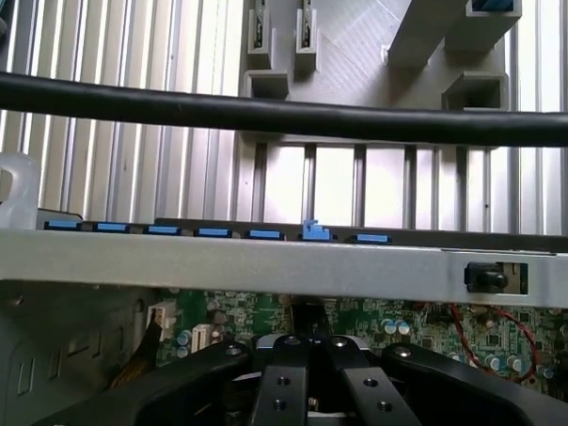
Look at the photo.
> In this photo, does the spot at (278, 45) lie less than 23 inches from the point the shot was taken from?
Yes.
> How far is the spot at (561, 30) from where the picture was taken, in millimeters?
Around 301 millimeters.
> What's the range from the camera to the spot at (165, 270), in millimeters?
I'd say 117 millimeters.
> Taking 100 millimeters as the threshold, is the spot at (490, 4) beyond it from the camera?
Yes.
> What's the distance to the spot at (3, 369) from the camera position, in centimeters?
The camera is 13.6 centimeters from the spot at (3, 369).
